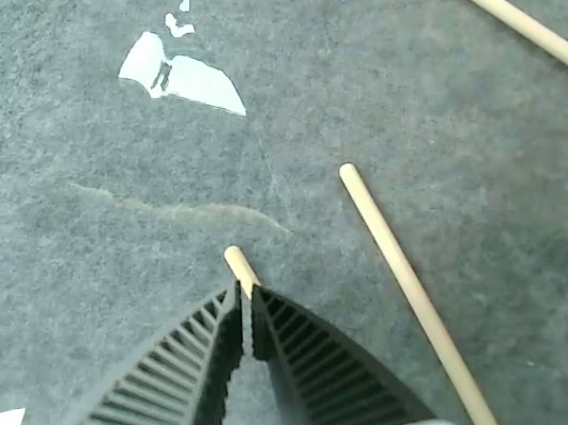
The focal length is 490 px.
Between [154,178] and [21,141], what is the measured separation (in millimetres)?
52

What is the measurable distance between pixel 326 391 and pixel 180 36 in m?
0.136

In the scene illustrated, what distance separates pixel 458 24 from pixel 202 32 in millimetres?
89

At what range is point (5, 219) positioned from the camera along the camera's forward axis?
16.9cm

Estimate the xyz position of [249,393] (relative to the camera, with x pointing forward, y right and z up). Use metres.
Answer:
(0.151, -0.011, -0.056)

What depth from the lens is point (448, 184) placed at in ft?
0.518

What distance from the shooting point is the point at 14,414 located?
157 mm

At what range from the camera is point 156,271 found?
0.162 meters

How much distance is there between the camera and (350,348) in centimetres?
10.2

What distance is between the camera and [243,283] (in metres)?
0.156

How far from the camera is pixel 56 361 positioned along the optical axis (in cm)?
15.9

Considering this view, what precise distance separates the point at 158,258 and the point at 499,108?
0.122 m

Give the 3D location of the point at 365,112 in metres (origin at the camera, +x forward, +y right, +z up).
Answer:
(0.165, 0.027, 0.034)

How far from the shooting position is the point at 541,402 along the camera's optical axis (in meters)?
0.146
